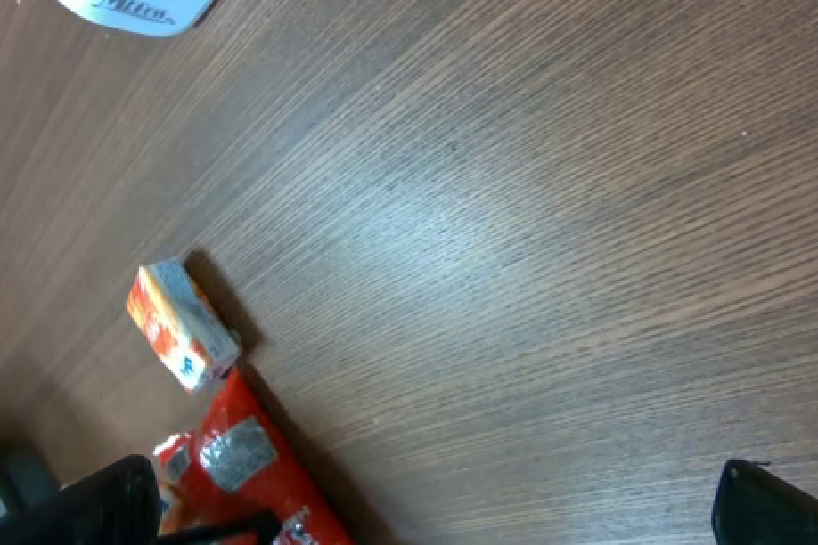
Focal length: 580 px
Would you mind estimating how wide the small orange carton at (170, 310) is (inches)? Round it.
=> 2 in.
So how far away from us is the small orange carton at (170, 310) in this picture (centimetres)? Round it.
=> 34 cm.
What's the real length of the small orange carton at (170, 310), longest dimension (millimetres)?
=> 79 mm.
